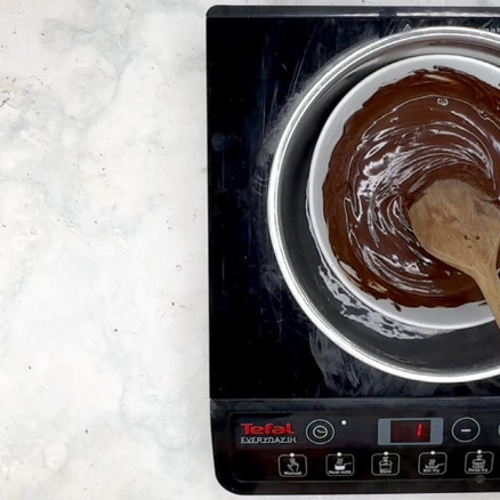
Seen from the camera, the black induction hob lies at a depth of 84 centimeters.
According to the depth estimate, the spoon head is 77 centimeters from the camera.
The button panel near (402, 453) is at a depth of 85 centimeters.
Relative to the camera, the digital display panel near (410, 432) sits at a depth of 84 centimeters.
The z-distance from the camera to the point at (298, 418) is 84 centimeters.
